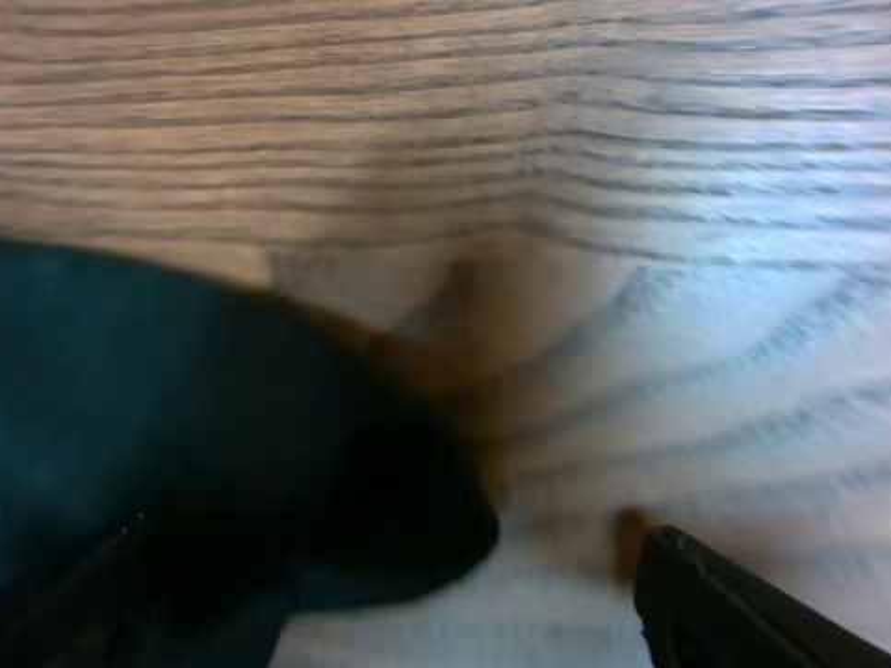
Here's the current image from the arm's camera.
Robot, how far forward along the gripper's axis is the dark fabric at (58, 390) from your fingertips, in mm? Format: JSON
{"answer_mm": 29}

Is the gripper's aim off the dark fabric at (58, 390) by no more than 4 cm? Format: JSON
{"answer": false}

